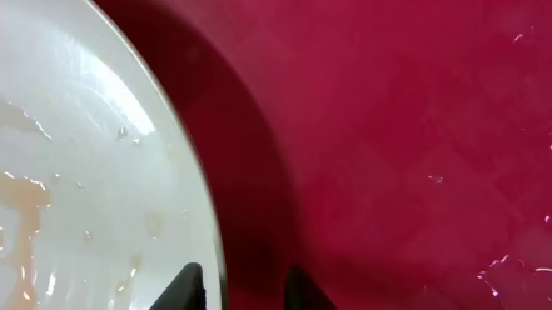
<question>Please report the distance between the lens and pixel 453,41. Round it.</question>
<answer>Roughly 9 cm.</answer>
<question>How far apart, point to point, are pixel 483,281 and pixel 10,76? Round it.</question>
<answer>Roughly 14 cm.</answer>
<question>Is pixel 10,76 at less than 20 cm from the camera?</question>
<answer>Yes.</answer>
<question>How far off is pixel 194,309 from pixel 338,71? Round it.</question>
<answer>Roughly 6 cm.</answer>
